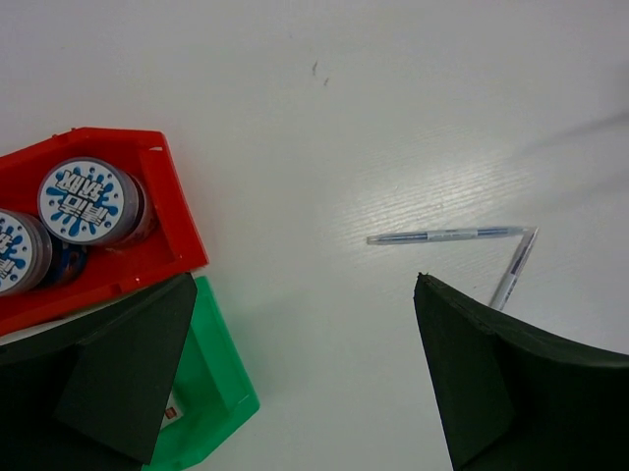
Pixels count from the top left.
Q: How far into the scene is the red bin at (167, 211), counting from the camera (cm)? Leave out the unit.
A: 30
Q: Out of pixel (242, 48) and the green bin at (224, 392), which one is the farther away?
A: pixel (242, 48)
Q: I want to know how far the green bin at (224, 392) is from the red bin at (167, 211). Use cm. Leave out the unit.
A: 15
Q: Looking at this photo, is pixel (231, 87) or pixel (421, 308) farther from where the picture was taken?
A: pixel (231, 87)
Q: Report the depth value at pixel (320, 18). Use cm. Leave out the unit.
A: 37
